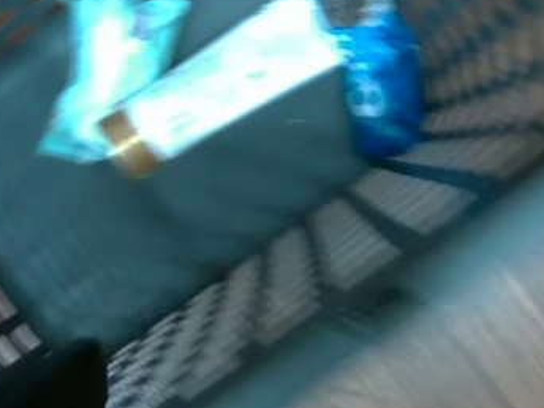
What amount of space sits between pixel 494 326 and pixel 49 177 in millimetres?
378

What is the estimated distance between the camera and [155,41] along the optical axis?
0.381 m

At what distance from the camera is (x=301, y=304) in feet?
0.668

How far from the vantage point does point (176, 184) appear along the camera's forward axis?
409 millimetres

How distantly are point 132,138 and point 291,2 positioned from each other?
0.150 metres

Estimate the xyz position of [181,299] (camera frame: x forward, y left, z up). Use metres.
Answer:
(0.408, 0.068, -0.073)

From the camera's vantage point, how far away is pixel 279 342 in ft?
0.577

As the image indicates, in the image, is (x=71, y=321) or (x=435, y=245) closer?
(x=435, y=245)

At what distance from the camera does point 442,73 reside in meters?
0.352

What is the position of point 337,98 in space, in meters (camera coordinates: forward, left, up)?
(0.393, -0.051, 0.081)

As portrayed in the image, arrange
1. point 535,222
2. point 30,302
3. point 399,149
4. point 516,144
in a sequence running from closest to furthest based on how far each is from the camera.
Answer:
point 535,222, point 516,144, point 399,149, point 30,302

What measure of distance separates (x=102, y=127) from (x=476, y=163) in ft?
0.820

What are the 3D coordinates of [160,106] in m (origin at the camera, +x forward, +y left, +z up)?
(0.352, 0.073, 0.065)

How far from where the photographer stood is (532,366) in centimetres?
41.7

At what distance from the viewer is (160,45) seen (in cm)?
38.5

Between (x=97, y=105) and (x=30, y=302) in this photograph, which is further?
(x=30, y=302)

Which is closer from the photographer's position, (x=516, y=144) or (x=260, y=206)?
(x=516, y=144)

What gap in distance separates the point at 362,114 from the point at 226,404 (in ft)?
0.831

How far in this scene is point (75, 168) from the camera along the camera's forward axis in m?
0.414

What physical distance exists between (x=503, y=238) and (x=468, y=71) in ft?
0.639

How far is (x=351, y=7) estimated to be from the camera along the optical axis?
355 millimetres

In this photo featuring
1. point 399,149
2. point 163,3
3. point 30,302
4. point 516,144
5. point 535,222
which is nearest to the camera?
point 535,222

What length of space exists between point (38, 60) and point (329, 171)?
23.7 centimetres
